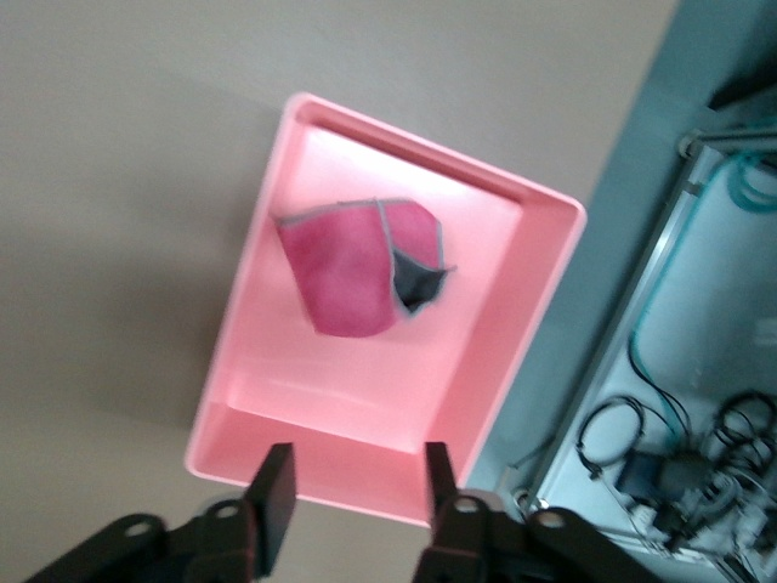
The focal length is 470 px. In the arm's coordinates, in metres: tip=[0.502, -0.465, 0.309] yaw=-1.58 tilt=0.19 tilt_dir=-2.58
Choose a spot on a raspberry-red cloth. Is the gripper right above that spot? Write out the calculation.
Raspberry-red cloth: pixel (351, 273)
Where the gripper would land: (344, 276)
Error right in the picture ≈ 0.007 m
Error up in the picture ≈ 0.002 m
Picture right, in the arm's axes = (cos(yaw), sin(yaw)) = (cos(-1.58), sin(-1.58)) = (-0.009, -1.000)
Picture up, in the arm's axes = (-sin(yaw), cos(yaw)) = (1.000, -0.009)
Move = error right × picture right + error up × picture up = 0.007 × (-0.009, -1.000) + 0.002 × (1.000, -0.009) = (0.002, -0.007) m
New position = tip + move = (0.502, -0.465) + (0.002, -0.007) = (0.504, -0.472) m
Distance to move = √(0.002² + (-0.007)²) = 0.007 m
Lined up (within 0.02 m)? 0.007 < 0.02, so yes
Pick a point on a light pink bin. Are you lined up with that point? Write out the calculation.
Light pink bin: pixel (510, 352)
Where the gripper would land: (344, 276)
Error right in the picture ≈ 0.143 m
Error up in the picture ≈ -0.063 m
Picture right, in the arm's axes = (cos(yaw), sin(yaw)) = (cos(-1.58), sin(-1.58)) = (-0.009, -1.000)
Picture up, in the arm's axes = (-sin(yaw), cos(yaw)) = (1.000, -0.009)
Move = error right × picture right + error up × picture up = 0.143 × (-0.009, -1.000) + (-0.063) × (1.000, -0.009) = (-0.064, -0.142) m
New position = tip + move = (0.502, -0.465) + (-0.064, -0.142) = (0.438, -0.607) m
Distance to move = √((-0.064)² + (-0.142)²) = 0.156 m
Lined up (within 0.02 m)? 0.156 ≥ 0.02, so no
